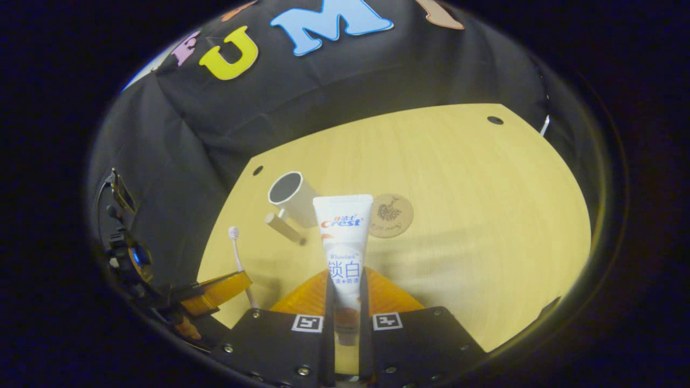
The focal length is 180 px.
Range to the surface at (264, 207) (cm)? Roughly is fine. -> 49 cm
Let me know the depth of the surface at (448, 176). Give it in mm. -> 316 mm
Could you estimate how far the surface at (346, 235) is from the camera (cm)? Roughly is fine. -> 11 cm
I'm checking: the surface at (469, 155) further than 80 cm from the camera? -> No
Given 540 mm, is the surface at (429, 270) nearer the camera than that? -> Yes
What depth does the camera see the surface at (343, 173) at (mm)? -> 446 mm
